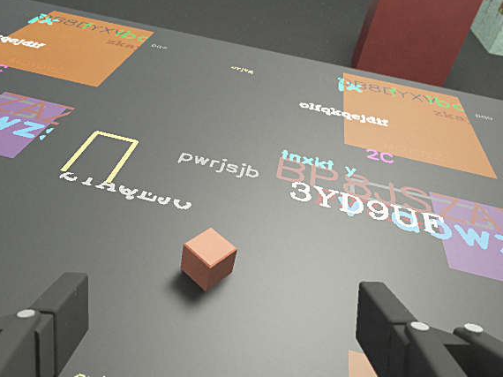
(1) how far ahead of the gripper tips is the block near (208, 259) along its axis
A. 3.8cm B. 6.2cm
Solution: A
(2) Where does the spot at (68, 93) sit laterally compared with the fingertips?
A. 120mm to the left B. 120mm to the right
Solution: A
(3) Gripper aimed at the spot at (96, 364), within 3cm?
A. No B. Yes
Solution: A
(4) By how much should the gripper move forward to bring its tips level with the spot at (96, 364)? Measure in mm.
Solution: 6mm.
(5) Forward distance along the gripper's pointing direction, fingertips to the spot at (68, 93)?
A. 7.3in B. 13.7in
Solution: A
